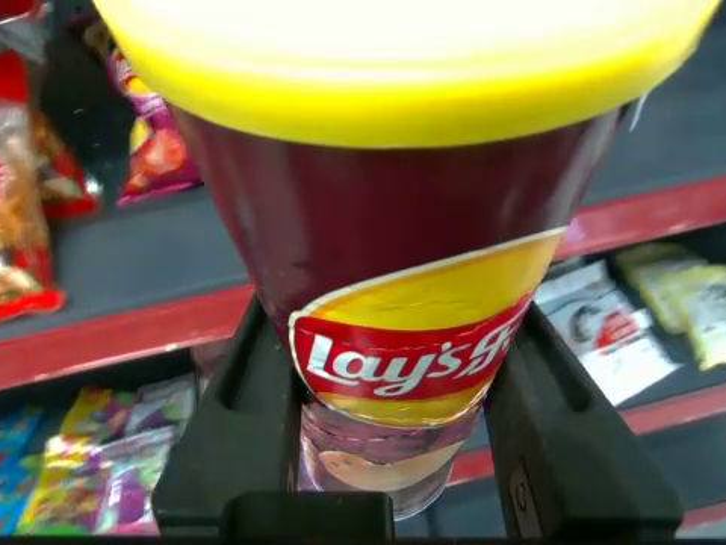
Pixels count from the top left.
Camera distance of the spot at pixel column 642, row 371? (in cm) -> about 73.8 centimetres
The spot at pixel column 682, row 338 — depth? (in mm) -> about 782 millimetres
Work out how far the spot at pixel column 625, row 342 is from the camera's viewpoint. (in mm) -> about 755 millimetres
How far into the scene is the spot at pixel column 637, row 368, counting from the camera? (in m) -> about 0.740 metres
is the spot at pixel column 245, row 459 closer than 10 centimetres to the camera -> yes
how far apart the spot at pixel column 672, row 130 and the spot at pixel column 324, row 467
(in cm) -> about 49.7 centimetres
